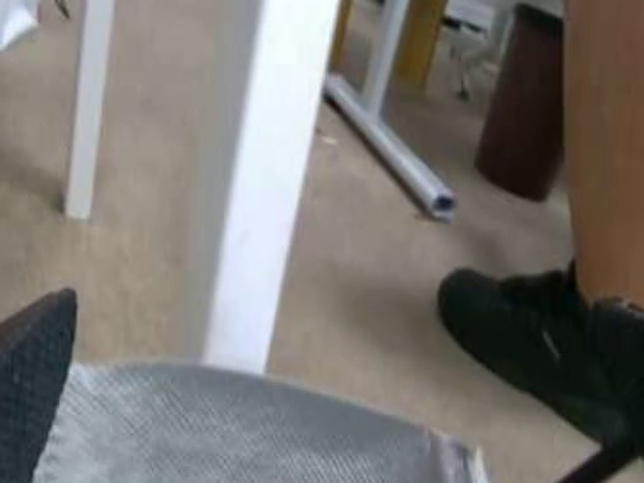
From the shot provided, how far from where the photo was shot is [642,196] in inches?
26.32

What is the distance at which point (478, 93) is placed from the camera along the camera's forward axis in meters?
2.154

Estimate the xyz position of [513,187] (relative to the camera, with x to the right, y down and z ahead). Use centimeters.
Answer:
(42.7, -8.9, 145.0)

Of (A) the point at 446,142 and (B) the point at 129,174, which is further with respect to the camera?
(A) the point at 446,142

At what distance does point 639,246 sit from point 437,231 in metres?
0.438

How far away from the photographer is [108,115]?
3.398ft

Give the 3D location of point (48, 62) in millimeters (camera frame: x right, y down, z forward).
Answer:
(-506, -247, 1135)

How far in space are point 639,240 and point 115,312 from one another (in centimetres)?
55.2

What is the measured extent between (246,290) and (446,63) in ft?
7.290

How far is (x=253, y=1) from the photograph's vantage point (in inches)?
7.87

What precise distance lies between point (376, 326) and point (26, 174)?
480 mm

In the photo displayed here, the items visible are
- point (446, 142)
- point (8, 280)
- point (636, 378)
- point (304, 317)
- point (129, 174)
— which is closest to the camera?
point (636, 378)

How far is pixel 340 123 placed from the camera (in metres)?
1.381

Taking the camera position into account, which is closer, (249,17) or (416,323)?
(249,17)

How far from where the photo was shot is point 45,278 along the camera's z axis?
0.642 meters

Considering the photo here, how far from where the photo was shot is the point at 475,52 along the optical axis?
7.576 ft

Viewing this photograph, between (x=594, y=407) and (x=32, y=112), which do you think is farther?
(x=32, y=112)

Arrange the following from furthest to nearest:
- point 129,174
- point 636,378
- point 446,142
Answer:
point 446,142 > point 129,174 > point 636,378

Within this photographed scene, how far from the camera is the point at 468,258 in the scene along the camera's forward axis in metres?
1.057

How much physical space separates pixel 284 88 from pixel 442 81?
2003 millimetres

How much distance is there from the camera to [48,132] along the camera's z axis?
91.8 cm

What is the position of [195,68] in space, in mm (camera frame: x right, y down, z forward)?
(-279, -281, 1368)

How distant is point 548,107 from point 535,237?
0.815 feet
